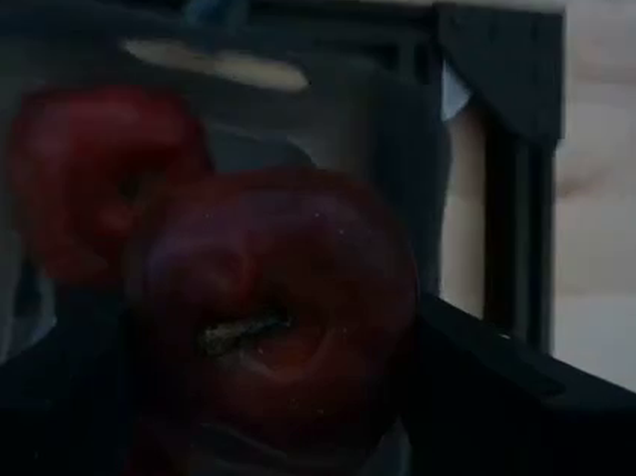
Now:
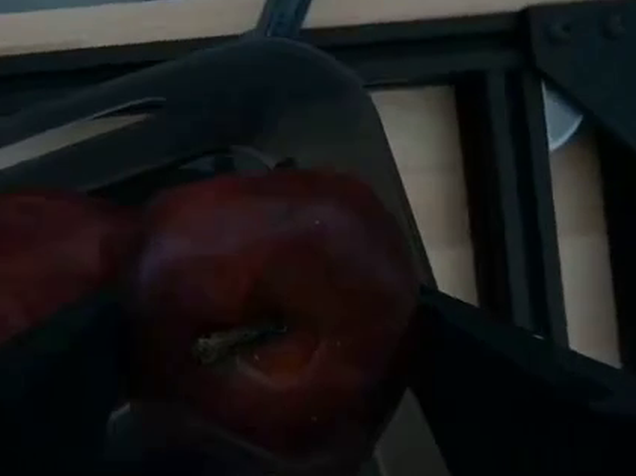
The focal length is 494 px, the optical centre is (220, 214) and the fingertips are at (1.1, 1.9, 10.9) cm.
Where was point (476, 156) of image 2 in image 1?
[385, 115]
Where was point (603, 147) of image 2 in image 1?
[487, 120]
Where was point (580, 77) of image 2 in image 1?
[472, 64]
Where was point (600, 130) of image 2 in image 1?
[485, 106]
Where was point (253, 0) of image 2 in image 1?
out of view
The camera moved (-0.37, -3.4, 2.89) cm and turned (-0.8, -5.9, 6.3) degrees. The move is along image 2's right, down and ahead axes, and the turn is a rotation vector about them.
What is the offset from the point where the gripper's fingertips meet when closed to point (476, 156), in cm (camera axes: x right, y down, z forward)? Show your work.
Same point in image 1: (385, 115)
Lens distortion: small
With the camera's turn undone = (385, 115) rotated by (0.8, 5.9, -6.3) degrees = (431, 83)
Shift in y = 83 - 156 = -73 px
Pixels from centre = 83 - 214 = -131 px
Depth = (focal length × move down - pixels from centre × move ahead) / shift = (494 × (-3.4) - (-131) × 2.89) / (-73) = (-1679.6 - (-378.59)) / (-73) = -1301.01 / (-73) = 17.8 cm
Right of the camera = (x - centre x) × depth / focal length = (476 - 220) × 17.8 / 494 = 9.2 cm
Down from the camera = (y - centre y) × depth / focal length = (156 - 214) × 17.8 / 494 = -2.1 cm
Offset = (right, down, depth) - fingertips = (9.2, -2.1, 17.8) - (1.1, 1.9, 10.9) = (8.1, -4.0, 6.9) cm
Between the fingers? no
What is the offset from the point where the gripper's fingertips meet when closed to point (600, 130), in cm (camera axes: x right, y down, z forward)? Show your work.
Same point in image 1: (485, 106)
Lens distortion: small
With the camera's turn undone = (485, 106) rotated by (0.8, 5.9, -6.3) degrees = (540, 58)
Shift in y = 58 - 130 = -72 px
Pixels from centre = 58 - 214 = -156 px
Depth = (focal length × move down - pixels from centre × move ahead) / shift = (494 × (-3.4) - (-156) × 2.89) / (-72) = (-1679.6 - (-450.84)) / (-72) = -1228.76 / (-72) = 17.1 cm
Right of the camera = (x - centre x) × depth / focal length = (600 - 220) × 17.1 / 494 = 13.2 cm
Down from the camera = (y - centre y) × depth / focal length = (130 - 214) × 17.1 / 494 = -2.9 cm
Offset = (right, down, depth) - fingertips = (13.2, -2.9, 17.1) - (1.1, 1.9, 10.9) = (12.1, -4.8, 6.2) cm
Between the fingers? no
